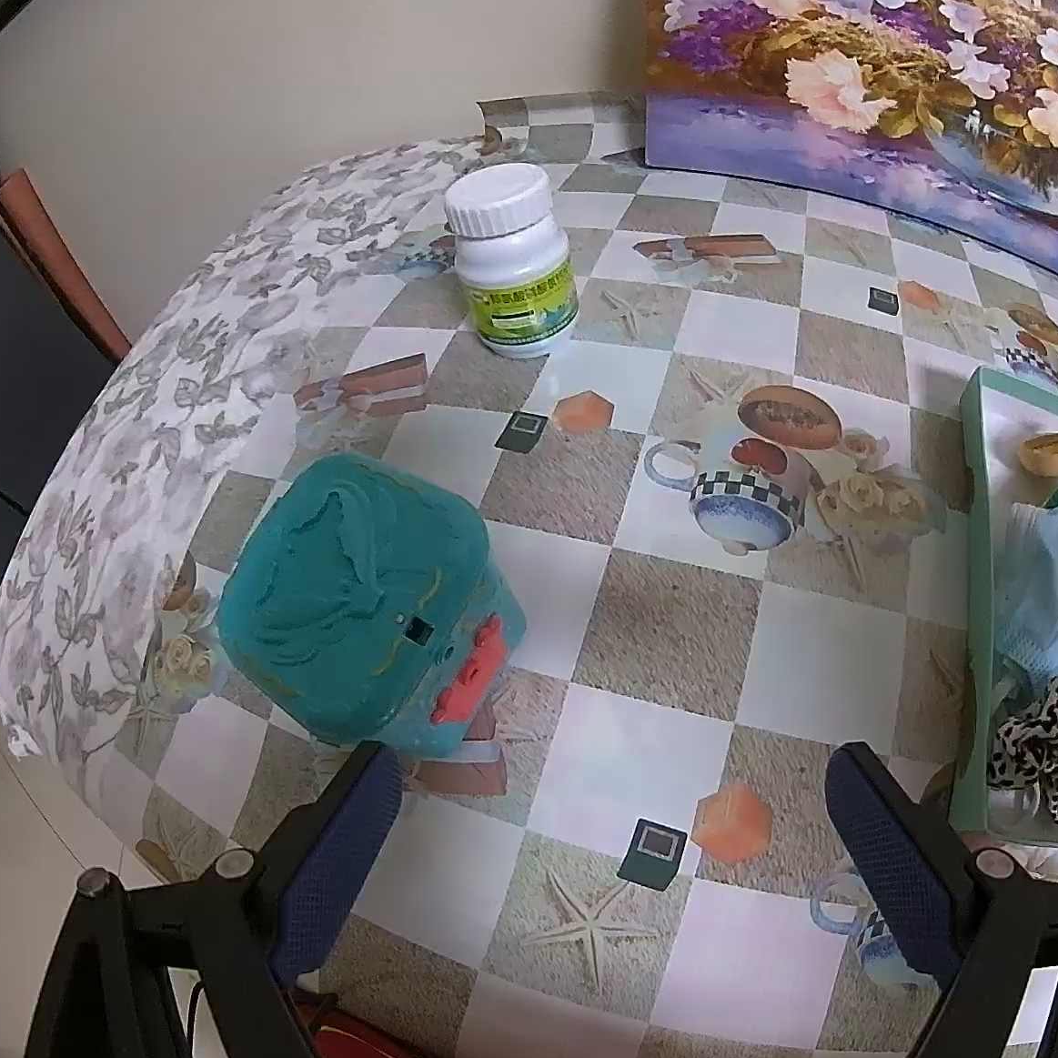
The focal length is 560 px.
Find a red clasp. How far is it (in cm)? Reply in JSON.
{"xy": [470, 673], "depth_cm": 18.2}
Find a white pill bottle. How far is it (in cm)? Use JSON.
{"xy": [513, 261], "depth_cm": 22.8}
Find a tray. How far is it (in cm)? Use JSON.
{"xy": [977, 552], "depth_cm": 21.2}
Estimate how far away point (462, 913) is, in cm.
18.9
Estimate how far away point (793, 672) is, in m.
0.22
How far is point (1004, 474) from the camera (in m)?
0.24
